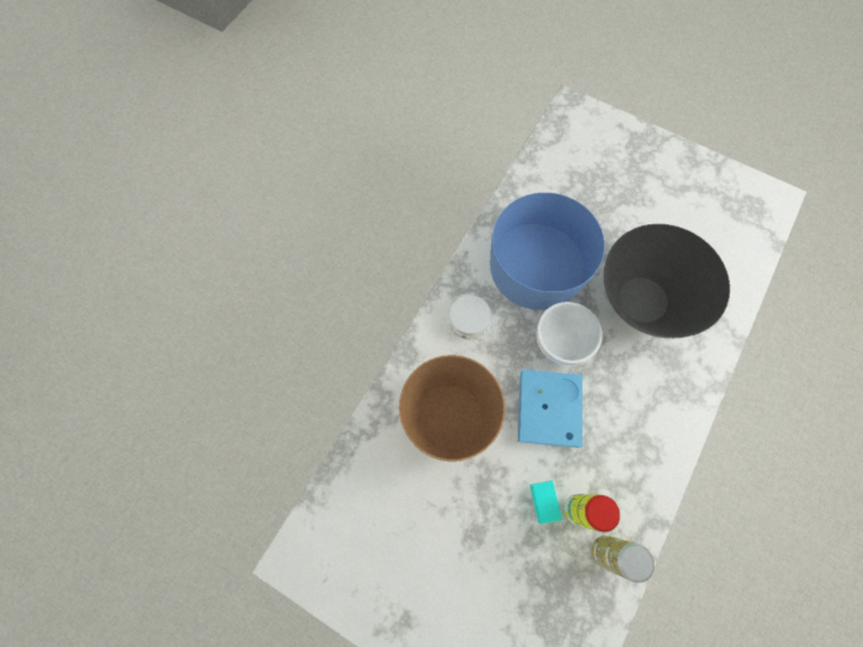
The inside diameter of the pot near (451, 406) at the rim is 16.4 centimeters.
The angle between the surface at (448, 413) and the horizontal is 0 deg.
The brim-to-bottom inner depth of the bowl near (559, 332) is 5.7 centimeters.
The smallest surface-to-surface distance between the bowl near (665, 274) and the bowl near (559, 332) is 3.3 centimeters.
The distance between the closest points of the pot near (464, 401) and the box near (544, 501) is 11.0 centimeters.
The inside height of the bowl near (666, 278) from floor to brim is 10.5 centimeters.
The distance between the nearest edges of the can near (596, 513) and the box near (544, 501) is 1.1 centimeters.
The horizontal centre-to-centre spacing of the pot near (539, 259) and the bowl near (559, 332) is 16.5 centimeters.
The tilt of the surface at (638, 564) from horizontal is 0 deg.
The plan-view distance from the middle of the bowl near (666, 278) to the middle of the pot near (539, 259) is 21.8 centimeters.
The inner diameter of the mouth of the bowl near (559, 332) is 10.7 centimeters.
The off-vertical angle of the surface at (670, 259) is 35 deg.
